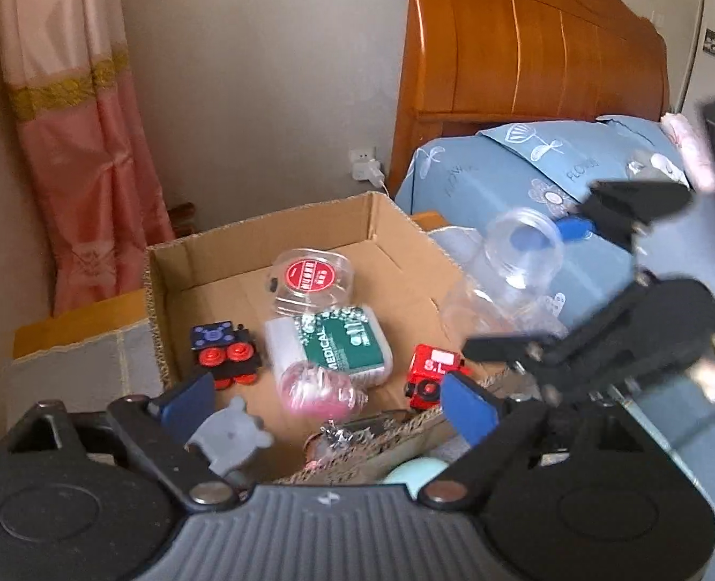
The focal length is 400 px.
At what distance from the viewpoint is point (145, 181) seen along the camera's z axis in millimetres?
719

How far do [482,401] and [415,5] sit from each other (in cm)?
102.7

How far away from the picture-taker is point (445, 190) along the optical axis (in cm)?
95.2

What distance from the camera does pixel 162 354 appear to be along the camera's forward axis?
9.87 inches

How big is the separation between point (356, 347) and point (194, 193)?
0.91m

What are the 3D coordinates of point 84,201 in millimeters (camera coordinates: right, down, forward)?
(-486, -158, 581)

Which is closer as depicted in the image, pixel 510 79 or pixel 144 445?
pixel 144 445

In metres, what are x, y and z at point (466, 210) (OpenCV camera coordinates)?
(0.258, -0.186, 0.908)

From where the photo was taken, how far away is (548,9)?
0.96 m

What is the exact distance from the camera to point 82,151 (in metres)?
0.52

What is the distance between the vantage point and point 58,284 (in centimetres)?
59.5

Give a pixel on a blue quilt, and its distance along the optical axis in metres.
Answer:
[521, 178], 0.912 metres

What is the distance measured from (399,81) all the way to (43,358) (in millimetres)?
1141

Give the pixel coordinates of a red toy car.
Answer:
(432, 377)

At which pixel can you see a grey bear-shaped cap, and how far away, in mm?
(231, 437), 202 mm

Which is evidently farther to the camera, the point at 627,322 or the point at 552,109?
the point at 552,109

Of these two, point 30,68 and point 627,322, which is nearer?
point 627,322

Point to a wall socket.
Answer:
(365, 165)

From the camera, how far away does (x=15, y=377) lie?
0.28 metres

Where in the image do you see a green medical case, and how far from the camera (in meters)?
(344, 344), 0.289 meters

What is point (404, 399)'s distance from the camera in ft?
1.03

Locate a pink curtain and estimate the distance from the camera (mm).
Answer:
(81,135), 500 mm

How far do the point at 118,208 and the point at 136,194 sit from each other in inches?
1.82
